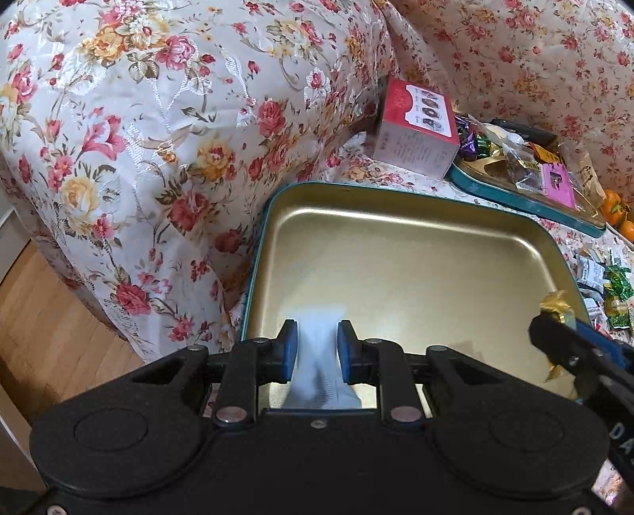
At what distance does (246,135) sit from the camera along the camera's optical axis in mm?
162

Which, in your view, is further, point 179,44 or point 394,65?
point 394,65

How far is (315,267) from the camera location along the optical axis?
0.810 ft

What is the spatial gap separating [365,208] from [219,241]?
0.473 ft

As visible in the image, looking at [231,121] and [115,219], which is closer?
[115,219]

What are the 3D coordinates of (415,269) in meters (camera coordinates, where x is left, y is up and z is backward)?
(-0.085, -0.011, -0.255)

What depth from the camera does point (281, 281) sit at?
235 millimetres

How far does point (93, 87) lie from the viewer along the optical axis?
0.322 ft

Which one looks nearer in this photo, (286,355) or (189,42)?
(286,355)

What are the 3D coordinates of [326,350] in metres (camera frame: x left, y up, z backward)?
(-0.004, -0.061, -0.188)

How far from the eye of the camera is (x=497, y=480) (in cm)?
3.4

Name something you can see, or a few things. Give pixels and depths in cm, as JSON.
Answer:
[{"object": "gold candy", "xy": [555, 305], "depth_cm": 12.1}, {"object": "white snack packet", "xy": [321, 369], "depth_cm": 19.4}]

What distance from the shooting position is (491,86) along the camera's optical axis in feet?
1.218

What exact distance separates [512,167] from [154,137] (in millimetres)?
391

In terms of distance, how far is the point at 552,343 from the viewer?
0.361 ft

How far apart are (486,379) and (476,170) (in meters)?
0.317

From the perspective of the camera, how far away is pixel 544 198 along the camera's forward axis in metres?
0.307

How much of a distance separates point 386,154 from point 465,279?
183 millimetres
